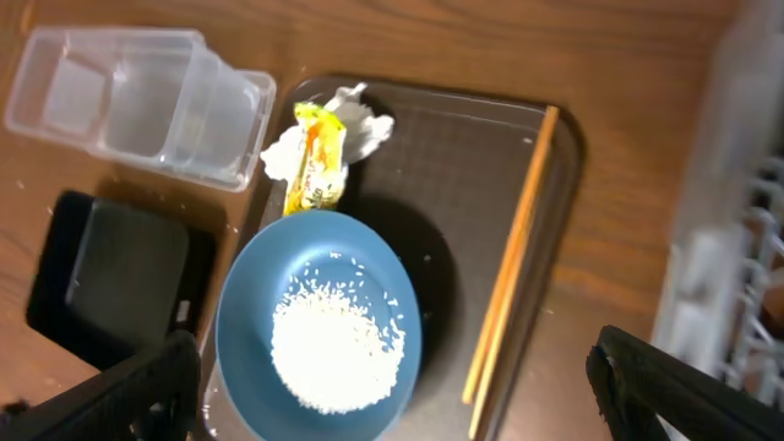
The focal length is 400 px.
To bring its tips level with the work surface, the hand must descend 24.2 centimetres.
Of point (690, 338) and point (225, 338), point (690, 338) is higher.
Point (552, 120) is 1.8 centimetres above the work surface.
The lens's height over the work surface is 33.3 centimetres.
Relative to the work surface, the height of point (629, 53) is 0.0 centimetres.
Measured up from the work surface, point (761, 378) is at 1.5 centimetres.
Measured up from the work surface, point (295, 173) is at 3.3 centimetres.
